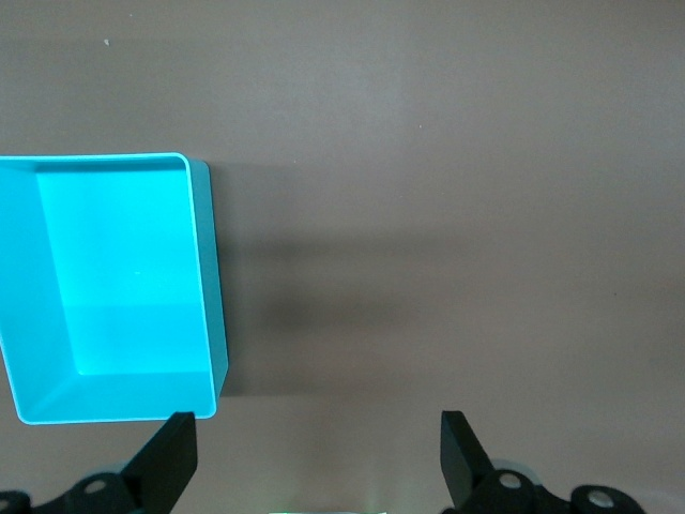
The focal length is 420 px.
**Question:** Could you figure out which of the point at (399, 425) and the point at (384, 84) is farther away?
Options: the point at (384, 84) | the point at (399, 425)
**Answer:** the point at (399, 425)

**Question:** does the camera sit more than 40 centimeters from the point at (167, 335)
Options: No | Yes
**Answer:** Yes

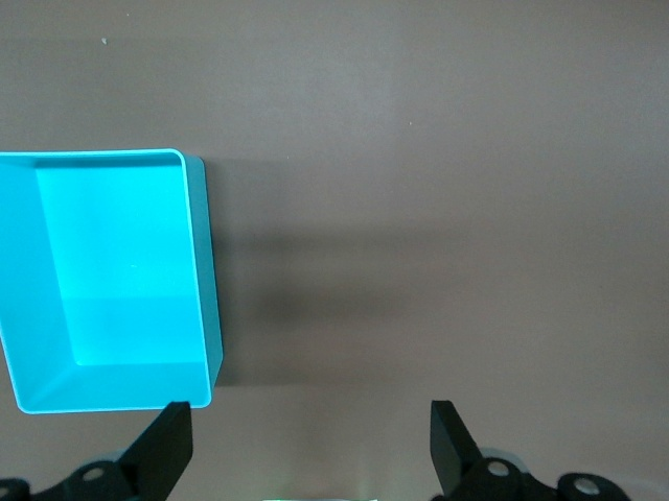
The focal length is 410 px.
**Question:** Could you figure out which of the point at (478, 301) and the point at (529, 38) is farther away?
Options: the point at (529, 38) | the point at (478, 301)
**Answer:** the point at (478, 301)

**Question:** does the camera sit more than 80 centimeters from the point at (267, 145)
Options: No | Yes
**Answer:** No

